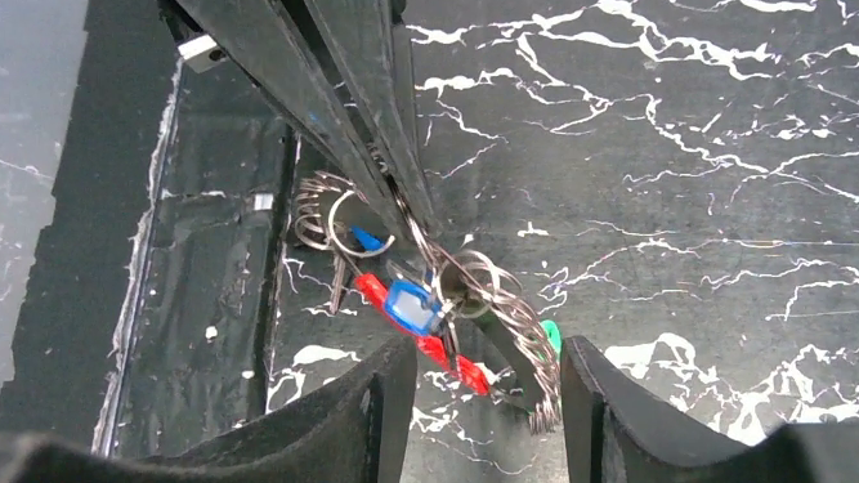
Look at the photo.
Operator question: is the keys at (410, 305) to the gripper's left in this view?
yes
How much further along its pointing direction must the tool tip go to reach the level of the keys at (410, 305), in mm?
35 mm
